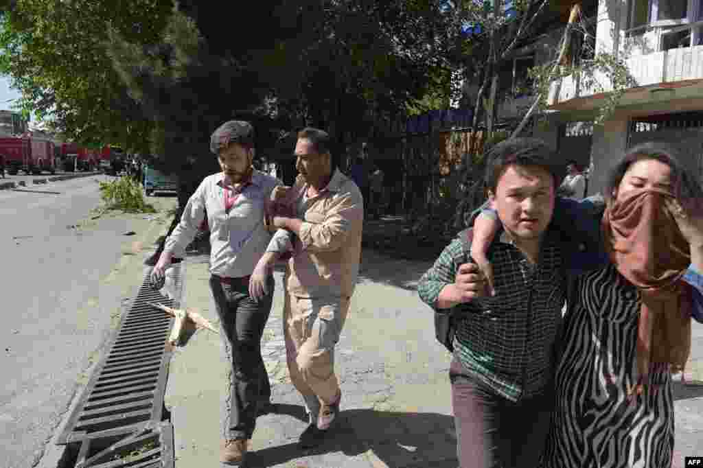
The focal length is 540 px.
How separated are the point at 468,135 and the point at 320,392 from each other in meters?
9.79

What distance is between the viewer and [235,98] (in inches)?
361

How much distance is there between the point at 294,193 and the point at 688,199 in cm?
203

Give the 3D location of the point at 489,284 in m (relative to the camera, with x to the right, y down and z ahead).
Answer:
(0.43, 0.16, 1.71)

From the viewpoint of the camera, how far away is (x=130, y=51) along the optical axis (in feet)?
28.0

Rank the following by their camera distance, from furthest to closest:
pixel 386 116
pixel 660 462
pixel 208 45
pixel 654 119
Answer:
pixel 386 116 > pixel 654 119 > pixel 208 45 > pixel 660 462

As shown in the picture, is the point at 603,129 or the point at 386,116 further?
the point at 386,116

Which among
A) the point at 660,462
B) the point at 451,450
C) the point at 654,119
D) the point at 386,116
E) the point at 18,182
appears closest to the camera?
the point at 660,462

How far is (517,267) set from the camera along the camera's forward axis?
1767 millimetres

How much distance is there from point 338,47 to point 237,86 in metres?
2.70

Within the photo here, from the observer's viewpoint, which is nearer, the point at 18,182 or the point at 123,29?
the point at 123,29

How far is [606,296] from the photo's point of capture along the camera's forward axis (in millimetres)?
1641

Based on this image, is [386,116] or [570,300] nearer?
[570,300]

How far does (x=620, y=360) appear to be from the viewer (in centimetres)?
162

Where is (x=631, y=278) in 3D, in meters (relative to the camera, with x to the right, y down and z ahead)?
(0.78, 0.12, 1.51)

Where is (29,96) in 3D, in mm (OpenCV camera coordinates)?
(-8513, -3636, 14367)

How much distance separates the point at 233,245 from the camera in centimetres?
310

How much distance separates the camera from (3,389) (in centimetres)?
411

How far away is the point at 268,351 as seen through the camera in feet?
15.7

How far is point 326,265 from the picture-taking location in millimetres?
2916

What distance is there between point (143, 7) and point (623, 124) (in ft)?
32.7

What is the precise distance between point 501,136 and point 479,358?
8.67 meters

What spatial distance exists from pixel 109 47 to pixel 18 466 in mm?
7188
